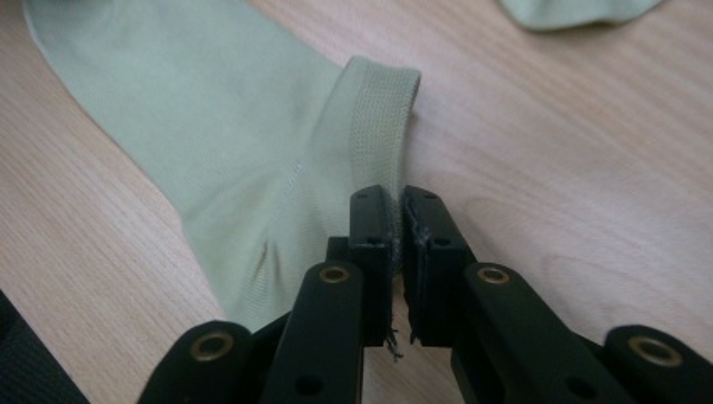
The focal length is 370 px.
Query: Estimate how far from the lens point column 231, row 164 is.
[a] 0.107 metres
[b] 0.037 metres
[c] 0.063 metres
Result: [a] 0.107 metres
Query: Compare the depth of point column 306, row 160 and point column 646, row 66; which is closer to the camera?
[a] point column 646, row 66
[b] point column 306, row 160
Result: [b] point column 306, row 160
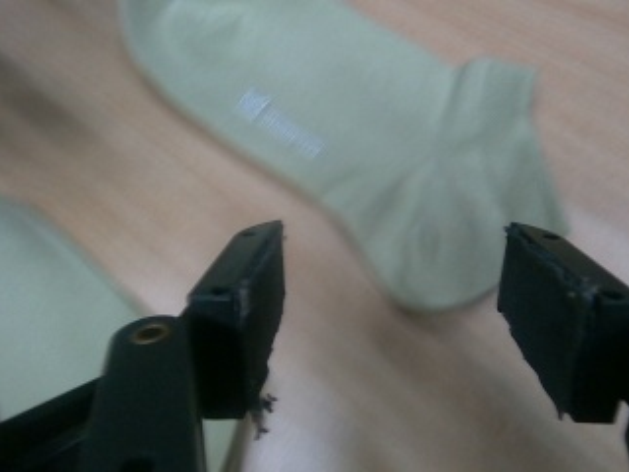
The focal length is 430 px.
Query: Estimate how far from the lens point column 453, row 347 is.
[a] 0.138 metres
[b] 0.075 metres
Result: [a] 0.138 metres
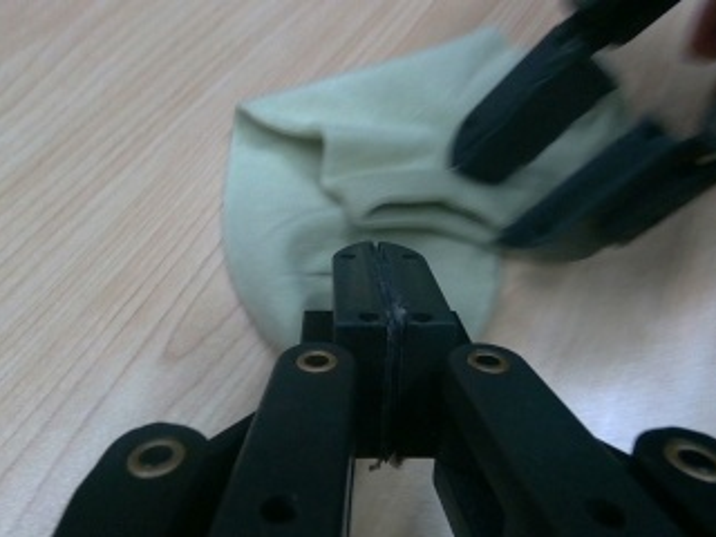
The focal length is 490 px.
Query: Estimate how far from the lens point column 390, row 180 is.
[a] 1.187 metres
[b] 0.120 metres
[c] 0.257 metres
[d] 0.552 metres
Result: [b] 0.120 metres
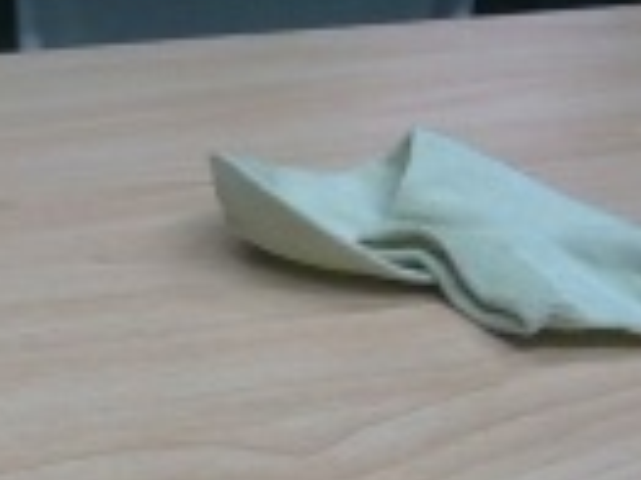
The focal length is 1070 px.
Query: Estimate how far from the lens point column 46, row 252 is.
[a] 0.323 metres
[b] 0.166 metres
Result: [a] 0.323 metres
